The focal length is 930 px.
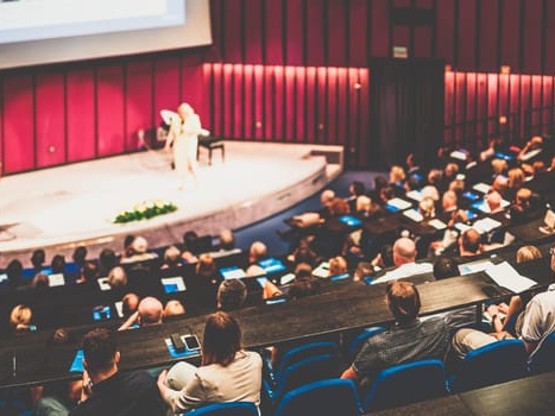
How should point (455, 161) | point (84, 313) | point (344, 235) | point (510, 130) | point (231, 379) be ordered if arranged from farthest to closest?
point (510, 130), point (455, 161), point (344, 235), point (84, 313), point (231, 379)

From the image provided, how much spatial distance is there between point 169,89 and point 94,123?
1.55m

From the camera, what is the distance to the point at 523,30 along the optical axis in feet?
47.9

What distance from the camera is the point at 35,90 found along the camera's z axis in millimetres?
14005

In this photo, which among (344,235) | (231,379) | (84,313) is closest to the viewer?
(231,379)

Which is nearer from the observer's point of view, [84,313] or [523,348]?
[523,348]

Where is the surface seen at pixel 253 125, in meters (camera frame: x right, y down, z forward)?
(-0.42, -1.45, 16.38)

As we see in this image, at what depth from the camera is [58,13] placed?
1273 centimetres

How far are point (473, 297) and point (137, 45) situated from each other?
10.2 metres

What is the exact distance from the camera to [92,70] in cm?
1467

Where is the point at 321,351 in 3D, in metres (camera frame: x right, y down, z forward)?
(0.22, 0.71, 4.65)

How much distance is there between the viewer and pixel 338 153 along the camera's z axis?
15.6m

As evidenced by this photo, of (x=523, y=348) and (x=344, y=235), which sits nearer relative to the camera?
(x=523, y=348)

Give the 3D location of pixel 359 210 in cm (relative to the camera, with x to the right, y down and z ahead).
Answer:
(86, 3, 981)

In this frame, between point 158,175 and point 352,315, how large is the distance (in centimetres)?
935

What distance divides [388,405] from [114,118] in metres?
11.7

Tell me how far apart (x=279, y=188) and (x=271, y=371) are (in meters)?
8.06

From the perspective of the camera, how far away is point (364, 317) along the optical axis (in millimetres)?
4723

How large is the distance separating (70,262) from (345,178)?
235 inches

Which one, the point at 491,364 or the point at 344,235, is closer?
the point at 491,364

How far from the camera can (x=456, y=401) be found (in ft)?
12.2

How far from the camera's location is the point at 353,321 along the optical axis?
15.4 ft

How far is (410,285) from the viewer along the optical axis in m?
4.34
